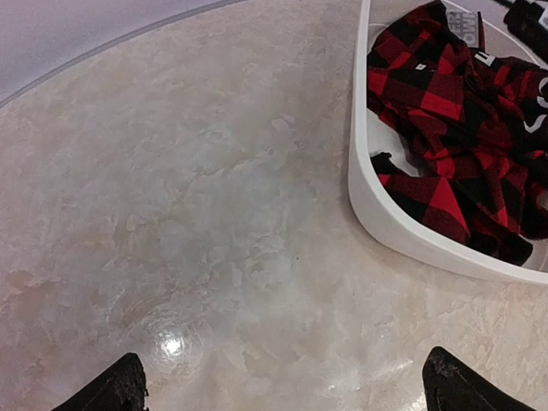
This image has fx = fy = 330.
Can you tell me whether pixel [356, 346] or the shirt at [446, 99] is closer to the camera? Pixel [356, 346]
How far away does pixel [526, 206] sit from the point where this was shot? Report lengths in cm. 26.9 centimetres
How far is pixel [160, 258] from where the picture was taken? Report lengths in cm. 22.7 centimetres
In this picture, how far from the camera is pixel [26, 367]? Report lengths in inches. 6.8 inches
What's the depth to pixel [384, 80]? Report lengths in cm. 28.5 centimetres
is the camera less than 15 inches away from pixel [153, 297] Yes
